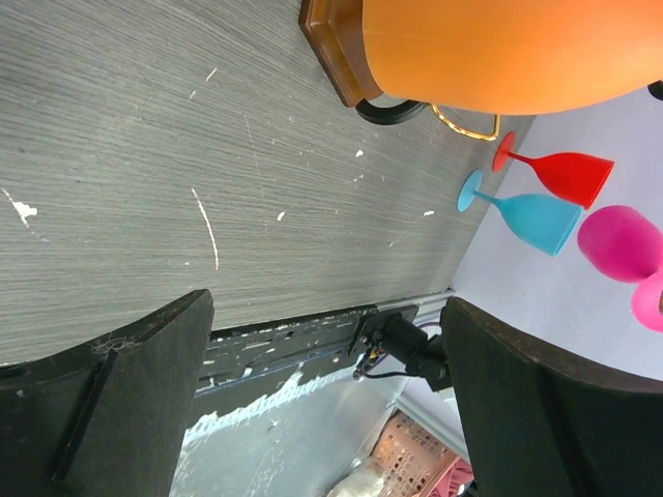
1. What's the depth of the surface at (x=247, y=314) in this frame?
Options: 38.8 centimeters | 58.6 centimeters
38.8 centimeters
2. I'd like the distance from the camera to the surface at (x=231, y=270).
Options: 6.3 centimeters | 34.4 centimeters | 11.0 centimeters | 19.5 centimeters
34.4 centimeters
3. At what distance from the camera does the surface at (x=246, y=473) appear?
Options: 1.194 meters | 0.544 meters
0.544 meters
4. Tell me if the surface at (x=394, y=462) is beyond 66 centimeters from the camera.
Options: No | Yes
Yes
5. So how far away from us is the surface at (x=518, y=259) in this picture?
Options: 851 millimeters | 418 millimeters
851 millimeters
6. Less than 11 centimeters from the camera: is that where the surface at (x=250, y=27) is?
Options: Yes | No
No
